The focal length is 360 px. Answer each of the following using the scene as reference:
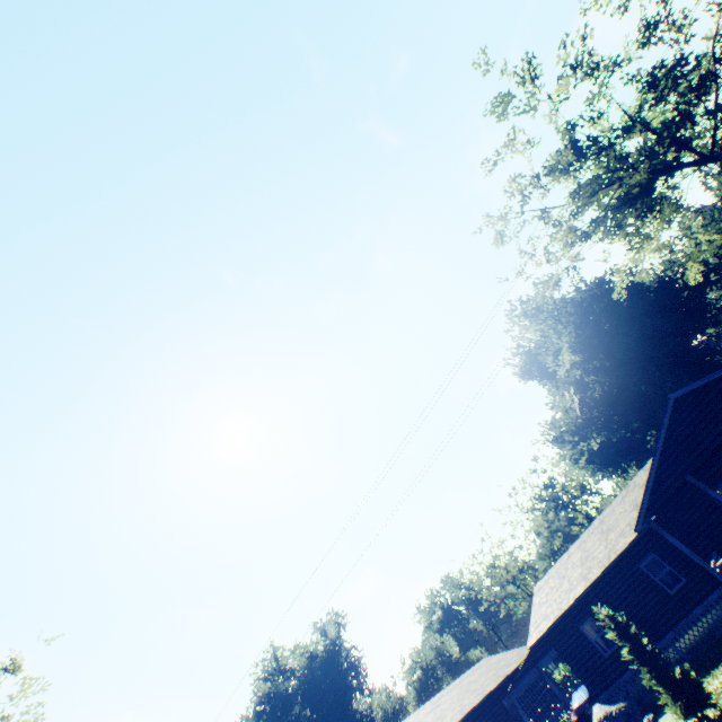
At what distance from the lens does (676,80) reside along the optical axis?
41.8 ft

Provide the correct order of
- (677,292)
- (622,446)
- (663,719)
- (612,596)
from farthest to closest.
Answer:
(677,292) > (622,446) > (612,596) > (663,719)

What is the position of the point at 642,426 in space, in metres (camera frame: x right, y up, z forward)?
(29.43, -6.90, 37.75)

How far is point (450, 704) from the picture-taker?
2561cm

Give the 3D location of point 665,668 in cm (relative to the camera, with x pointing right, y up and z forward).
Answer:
(1014, -1025, 1204)

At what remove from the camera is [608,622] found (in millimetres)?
13359

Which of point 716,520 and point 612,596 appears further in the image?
point 612,596

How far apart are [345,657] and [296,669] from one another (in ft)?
35.8

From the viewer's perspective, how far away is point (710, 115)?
14.5 m

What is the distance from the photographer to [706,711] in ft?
39.3

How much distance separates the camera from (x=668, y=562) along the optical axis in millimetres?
18562

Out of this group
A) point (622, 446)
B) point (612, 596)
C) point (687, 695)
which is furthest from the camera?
point (622, 446)

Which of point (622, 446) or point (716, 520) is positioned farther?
point (622, 446)

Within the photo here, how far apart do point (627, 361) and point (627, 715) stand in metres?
29.4

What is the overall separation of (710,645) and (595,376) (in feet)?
76.1

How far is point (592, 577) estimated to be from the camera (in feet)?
64.6

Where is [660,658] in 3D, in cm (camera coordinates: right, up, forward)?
(1001, -994, 1207)

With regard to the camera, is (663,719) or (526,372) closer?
(663,719)

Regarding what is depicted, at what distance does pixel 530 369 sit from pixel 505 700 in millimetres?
33404

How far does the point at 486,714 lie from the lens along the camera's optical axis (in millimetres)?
24891

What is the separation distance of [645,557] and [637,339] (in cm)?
2906

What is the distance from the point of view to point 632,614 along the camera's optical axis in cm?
1909

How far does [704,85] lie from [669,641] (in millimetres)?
24886
